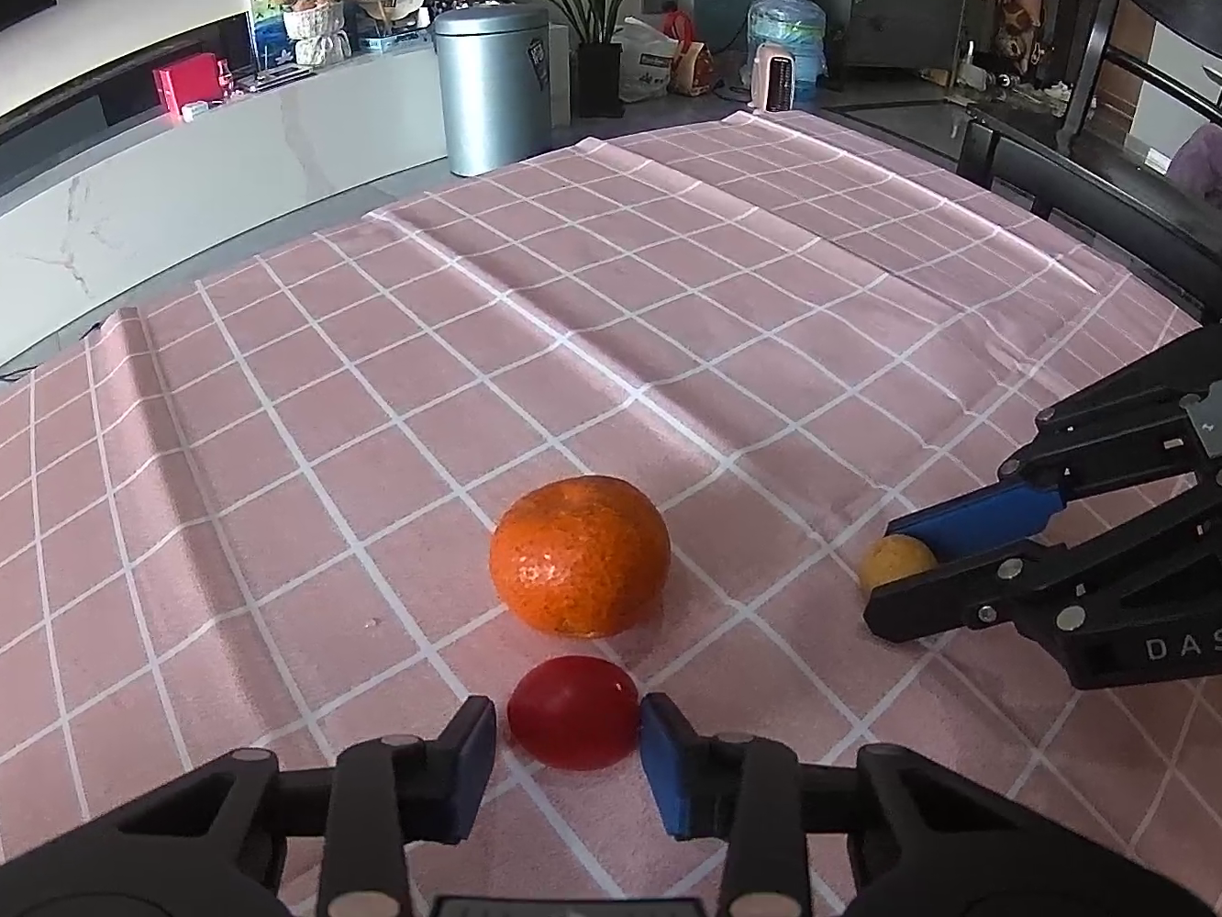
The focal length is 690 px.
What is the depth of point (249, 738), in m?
0.169
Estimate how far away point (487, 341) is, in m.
0.281
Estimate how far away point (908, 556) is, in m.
0.181
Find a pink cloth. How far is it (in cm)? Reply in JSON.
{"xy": [224, 537], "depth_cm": 21.7}
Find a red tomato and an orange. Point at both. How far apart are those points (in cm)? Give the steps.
Red tomato: at (575, 711), depth ≈ 15.4 cm
Orange: at (581, 550), depth ≈ 16.4 cm
Gap across the image ≈ 3.7 cm
Depth gap = 16.4 - 15.4 = 1.0 cm
Total distance = √(gap across the image² + depth gap²) = √(3.7² + 1.0²) = 3.8 cm
